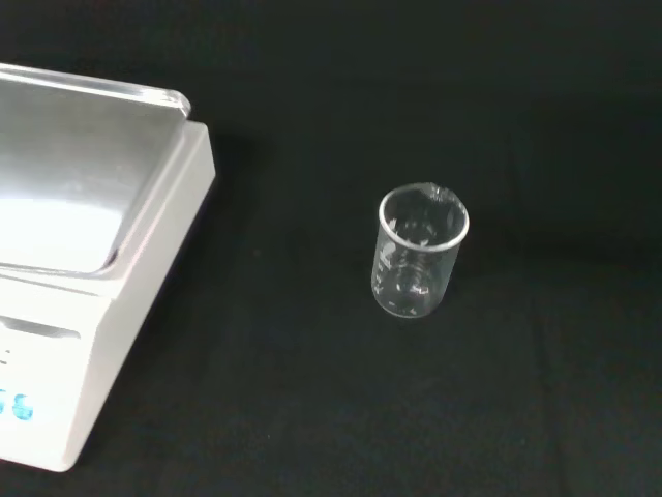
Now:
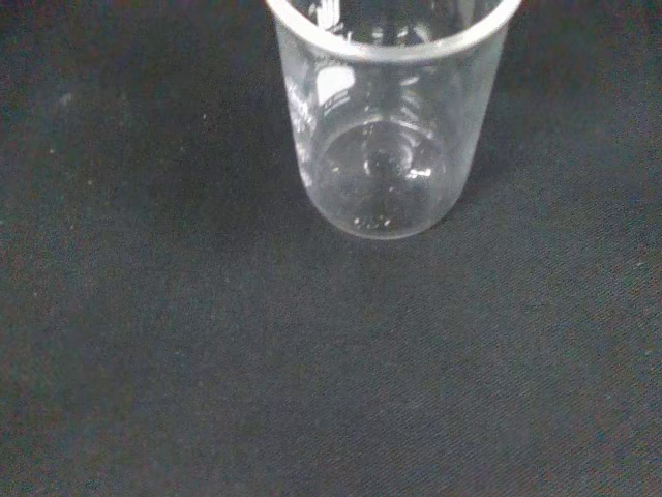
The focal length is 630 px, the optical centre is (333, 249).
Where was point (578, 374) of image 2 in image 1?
[496, 368]
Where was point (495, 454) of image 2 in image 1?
[463, 399]
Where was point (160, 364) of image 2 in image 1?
[317, 363]
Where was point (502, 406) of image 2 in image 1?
[465, 381]
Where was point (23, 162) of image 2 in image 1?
[238, 274]
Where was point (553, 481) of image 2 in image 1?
[487, 409]
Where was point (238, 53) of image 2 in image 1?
[334, 225]
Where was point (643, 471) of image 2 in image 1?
[523, 405]
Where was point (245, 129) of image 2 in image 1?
[342, 262]
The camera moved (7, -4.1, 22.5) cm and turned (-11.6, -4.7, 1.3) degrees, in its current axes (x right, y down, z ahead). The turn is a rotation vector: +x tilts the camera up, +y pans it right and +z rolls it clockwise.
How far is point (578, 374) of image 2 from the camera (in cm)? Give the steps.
Match in image 1: (496, 368)
Lens distortion: small
Corrected for the turn = (496, 368) rotated by (11.6, 4.7, -1.3) degrees = (551, 236)
Parallax in y = 236 − 374 = -138 px
Pixels from centre = 236 − 249 = -13 px
Depth = (focal length × move down − pixels from centre × move ahead) ÷ parallax = (630 × (-4.1) − (-13) × 22.5) ÷ (-138) = (-2583 − (-292.5)) ÷ (-138) = -2290.5 ÷ (-138) = 16.6 cm
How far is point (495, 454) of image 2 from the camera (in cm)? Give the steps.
Match in image 1: (463, 399)
Lens distortion: small
Corrected for the turn = (463, 399) rotated by (11.6, 4.7, -1.3) degrees = (516, 267)
Parallax in y = 267 − 454 = -187 px
Pixels from centre = 267 − 249 = 18 px
Depth = (focal length × move down − pixels from centre × move ahead) ÷ parallax = (630 × (-4.1) − 18 × 22.5) ÷ (-187) = (-2583 − 405) ÷ (-187) = -2988 ÷ (-187) = 16.0 cm
